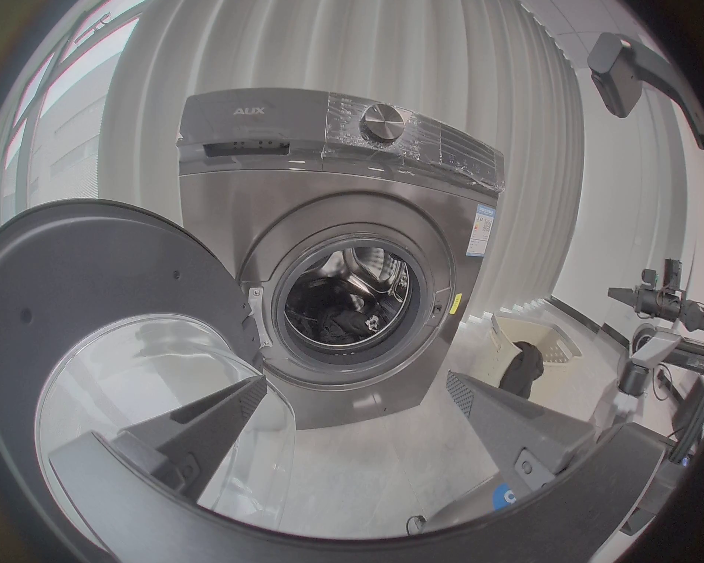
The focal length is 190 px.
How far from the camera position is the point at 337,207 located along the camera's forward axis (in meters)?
0.275

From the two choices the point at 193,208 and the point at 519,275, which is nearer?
the point at 193,208

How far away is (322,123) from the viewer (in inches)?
8.21

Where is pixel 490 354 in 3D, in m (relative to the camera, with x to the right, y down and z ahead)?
(0.514, 0.272, 0.589)

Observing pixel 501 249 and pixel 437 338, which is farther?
pixel 501 249

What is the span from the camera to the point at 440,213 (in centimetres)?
31.3

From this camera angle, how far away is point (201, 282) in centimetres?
16.4

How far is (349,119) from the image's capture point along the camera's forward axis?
21.5cm

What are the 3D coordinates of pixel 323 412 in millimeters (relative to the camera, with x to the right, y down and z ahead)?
(-82, 382, 489)

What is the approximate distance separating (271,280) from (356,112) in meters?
0.288

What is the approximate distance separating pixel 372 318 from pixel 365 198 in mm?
346

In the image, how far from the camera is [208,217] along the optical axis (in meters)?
0.228

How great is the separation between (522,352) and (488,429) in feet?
2.012

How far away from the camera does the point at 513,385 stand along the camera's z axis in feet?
1.392

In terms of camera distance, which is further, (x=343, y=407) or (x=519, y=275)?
(x=519, y=275)

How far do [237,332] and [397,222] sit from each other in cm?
29.9

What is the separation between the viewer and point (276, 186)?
235 mm

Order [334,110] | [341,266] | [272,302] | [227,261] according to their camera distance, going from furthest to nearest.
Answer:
[341,266] > [272,302] > [227,261] > [334,110]

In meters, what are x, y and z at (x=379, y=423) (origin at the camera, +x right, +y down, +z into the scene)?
(0.094, 0.496, 0.571)

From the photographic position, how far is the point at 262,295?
0.309 meters

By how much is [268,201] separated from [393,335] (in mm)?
408

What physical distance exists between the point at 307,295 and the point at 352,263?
198mm

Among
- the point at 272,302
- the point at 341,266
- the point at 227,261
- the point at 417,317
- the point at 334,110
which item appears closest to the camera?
the point at 334,110
